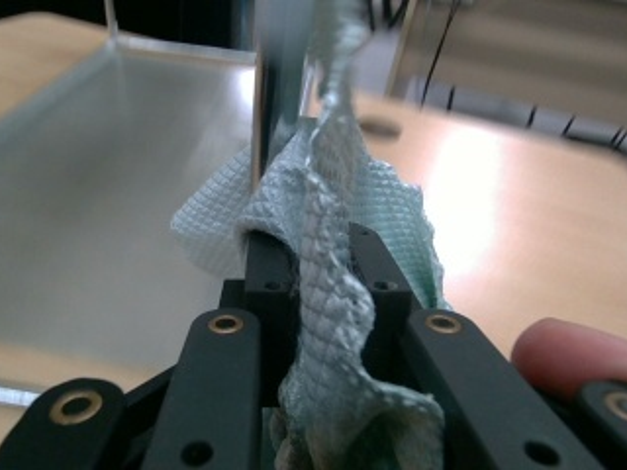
more remote of the cloth located at x=332, y=257 and the surface at x=114, y=128: the surface at x=114, y=128
the surface at x=398, y=232 depth (from camera): 12 cm
the surface at x=530, y=24 z-depth: 135 cm
how much farther the surface at x=189, y=24 is than the surface at x=304, y=267: 137 cm
the surface at x=622, y=183 distance from viewpoint: 43 cm
distance from camera to the surface at x=206, y=110: 43 cm
